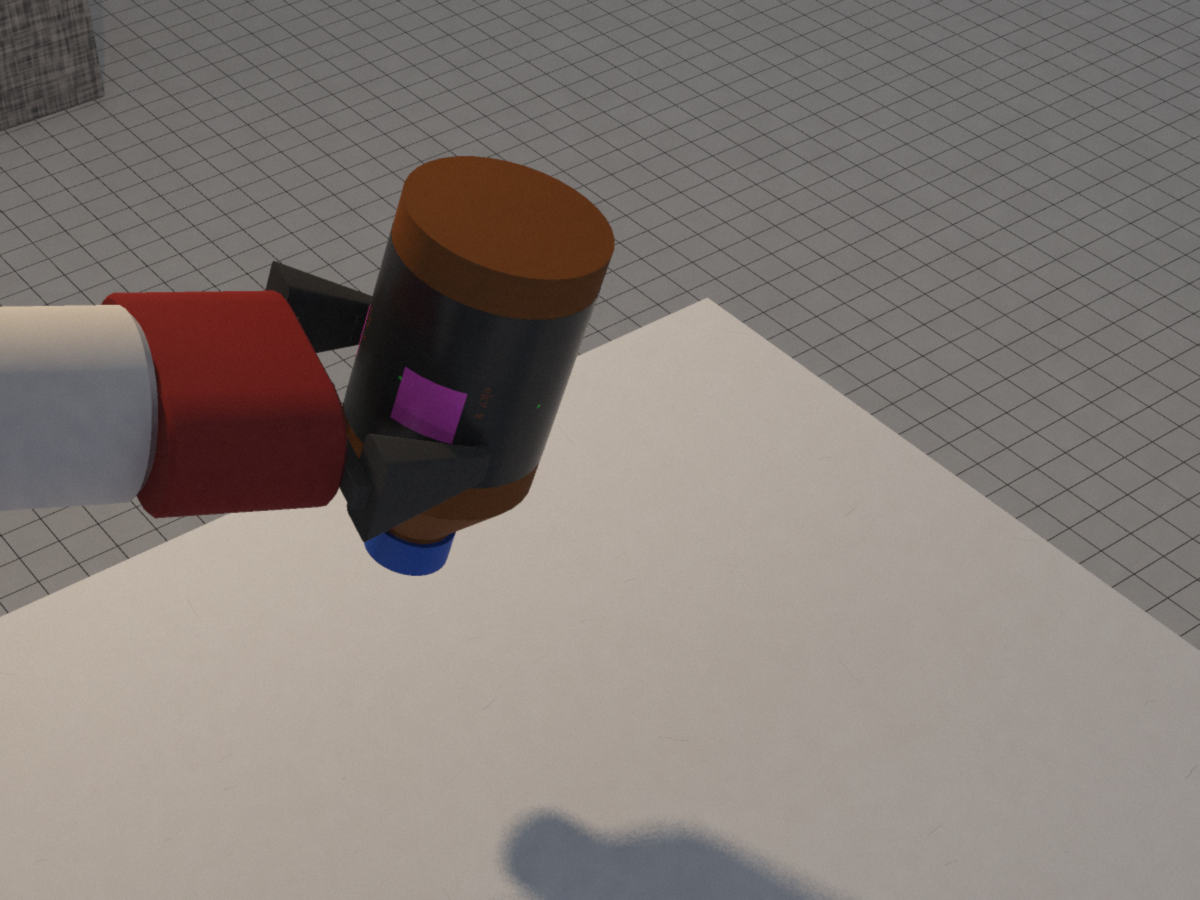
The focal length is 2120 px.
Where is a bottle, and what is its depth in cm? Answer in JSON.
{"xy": [475, 333], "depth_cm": 64.6}
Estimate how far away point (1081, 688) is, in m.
0.804
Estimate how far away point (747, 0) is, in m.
3.257
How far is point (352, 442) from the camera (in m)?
0.691
